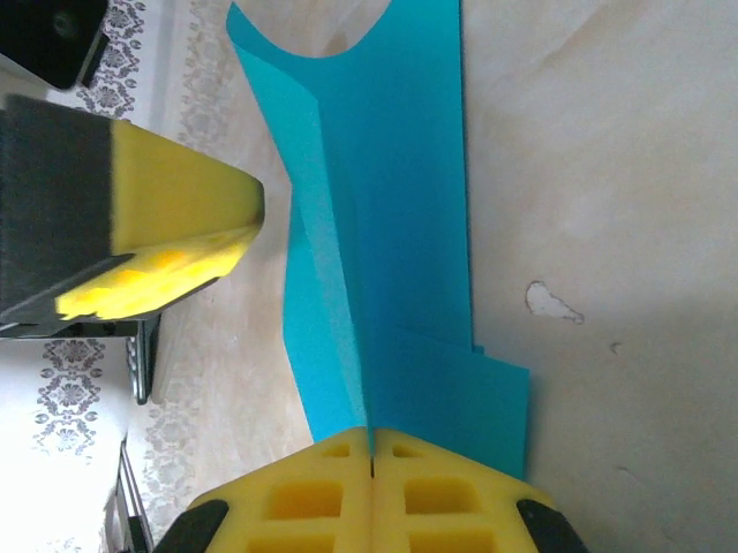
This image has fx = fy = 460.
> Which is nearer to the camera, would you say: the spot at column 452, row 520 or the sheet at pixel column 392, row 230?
The spot at column 452, row 520
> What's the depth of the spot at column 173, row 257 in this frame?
About 12.3 centimetres
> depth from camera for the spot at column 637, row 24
About 7.0 centimetres
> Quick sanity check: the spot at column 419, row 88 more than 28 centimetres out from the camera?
No
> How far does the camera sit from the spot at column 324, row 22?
About 17.3 centimetres
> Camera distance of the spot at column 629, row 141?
About 6.9 centimetres
